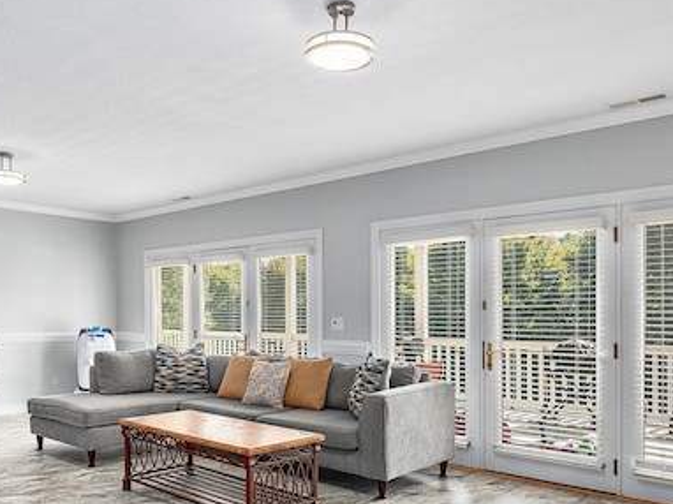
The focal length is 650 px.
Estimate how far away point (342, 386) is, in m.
5.125
